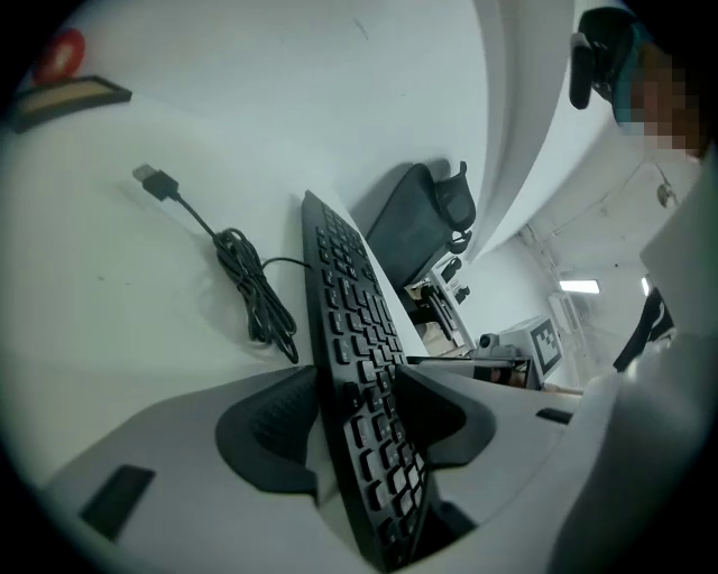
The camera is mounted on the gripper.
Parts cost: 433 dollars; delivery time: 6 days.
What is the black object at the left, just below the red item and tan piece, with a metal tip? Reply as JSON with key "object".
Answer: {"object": "USB plug"}
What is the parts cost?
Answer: 433 dollars
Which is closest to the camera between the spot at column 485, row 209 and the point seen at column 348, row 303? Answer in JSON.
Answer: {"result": "point seen at column 348, row 303"}
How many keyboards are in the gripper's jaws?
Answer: There is one keyboard in the gripper's jaws.
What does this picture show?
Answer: A wide-angle view of a gripper holding a black keyboard with a bundled cable over a white table, with office chairs and equipment in the background.
